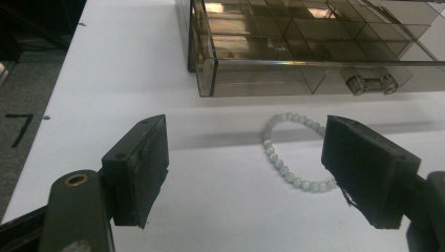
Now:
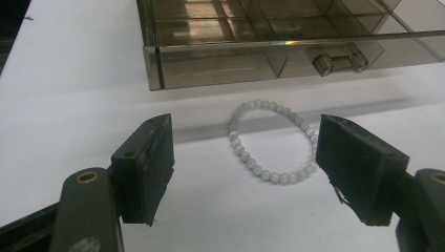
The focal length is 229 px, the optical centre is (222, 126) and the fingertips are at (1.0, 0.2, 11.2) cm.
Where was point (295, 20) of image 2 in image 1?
[327, 42]
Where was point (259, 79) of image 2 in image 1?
[295, 94]
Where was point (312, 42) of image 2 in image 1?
[347, 64]
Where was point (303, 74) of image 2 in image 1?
[337, 92]
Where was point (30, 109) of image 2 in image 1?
[85, 105]
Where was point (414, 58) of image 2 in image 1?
[439, 84]
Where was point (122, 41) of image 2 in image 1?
[164, 50]
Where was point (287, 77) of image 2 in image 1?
[321, 94]
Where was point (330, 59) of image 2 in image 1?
[363, 80]
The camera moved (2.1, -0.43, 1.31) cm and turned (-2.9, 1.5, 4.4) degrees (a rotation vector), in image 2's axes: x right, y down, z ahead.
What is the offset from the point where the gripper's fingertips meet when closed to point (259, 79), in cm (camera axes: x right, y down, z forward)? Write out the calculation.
Match in image 1: (295, 94)
Lens distortion: small
Without the rotation = (295, 94) rotated by (2.9, -1.5, -4.4) degrees = (286, 77)
Parallax in x = 286 - 259 = 27 px
Pixels from centre = 286 - 222 = 64 px
Depth = (focal length × move right - pixels from centre × move ahead) / parallax = (229 × 2.1 - 64 × 1.31) / 27 = (480.9 - 83.84) / 27 = 397.06 / 27 = 14.7 cm
Right of the camera = (x - centre x) × depth / focal length = (259 - 222) × 14.7 / 229 = 2.4 cm
Down from the camera = (y - centre y) × depth / focal length = (79 - 126) × 14.7 / 229 = -3.0 cm
Offset = (right, down, depth) - fingertips = (2.4, -3.0, 14.7) - (1.0, 0.2, 11.2) = (1.4, -3.2, 3.5) cm
If I closed now, would that point be between the fingertips? no
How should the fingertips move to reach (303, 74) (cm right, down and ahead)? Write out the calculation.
Match in image 1: (337, 92)
Lens distortion: small
Without the rotation = (337, 92) rotated by (2.9, -1.5, -4.4) degrees = (327, 72)
Parallax in x = 327 - 303 = 24 px
Pixels from centre = 327 - 222 = 105 px
Depth = (focal length × move right - pixels from centre × move ahead) / parallax = (229 × 2.1 - 105 × 1.31) / 24 = (480.9 - 137.55) / 24 = 343.35 / 24 = 14.3 cm
Right of the camera = (x - centre x) × depth / focal length = (303 - 222) × 14.3 / 229 = 5.1 cm
Down from the camera = (y - centre y) × depth / focal length = (74 - 126) × 14.3 / 229 = -3.2 cm
Offset = (right, down, depth) - fingertips = (5.1, -3.2, 14.3) - (1.0, 0.2, 11.2) = (4.1, -3.4, 3.1) cm
If I closed now, would that point be between the fingertips? no
